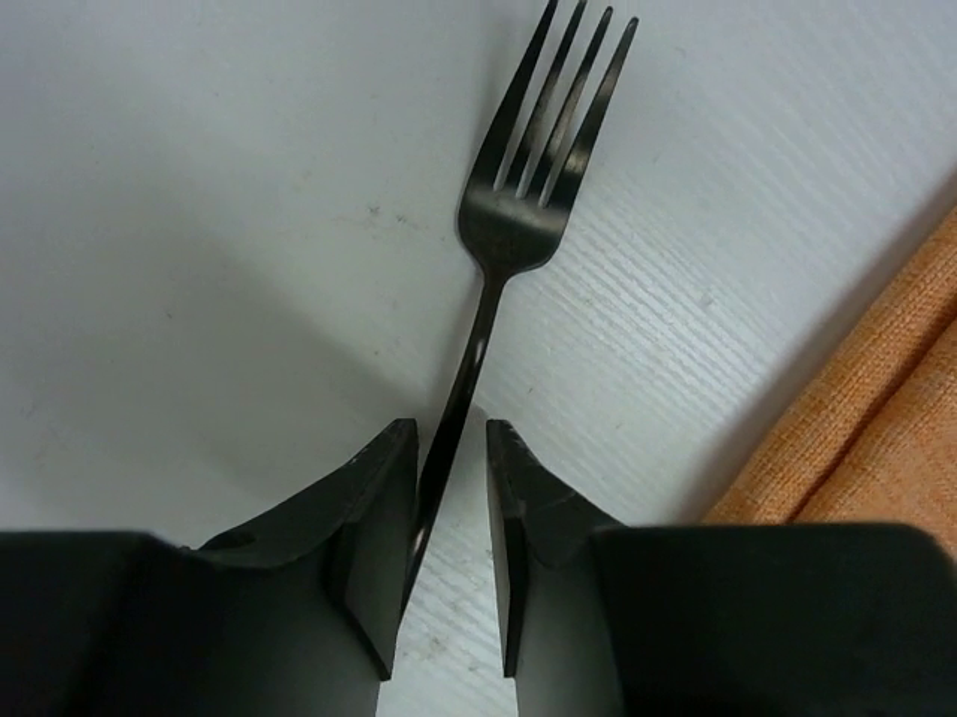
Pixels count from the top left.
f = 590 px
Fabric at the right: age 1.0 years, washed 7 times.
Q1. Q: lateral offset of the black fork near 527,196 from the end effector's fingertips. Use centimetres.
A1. 1.7cm to the right

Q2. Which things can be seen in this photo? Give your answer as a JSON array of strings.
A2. ["dark metal fork", "orange cloth", "black gripper fingers", "white surface"]

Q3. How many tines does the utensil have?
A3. The utensil has four tines.

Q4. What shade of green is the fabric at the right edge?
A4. It's orange, not green.

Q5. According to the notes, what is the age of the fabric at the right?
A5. The fabric's age is given as 1.0 years.

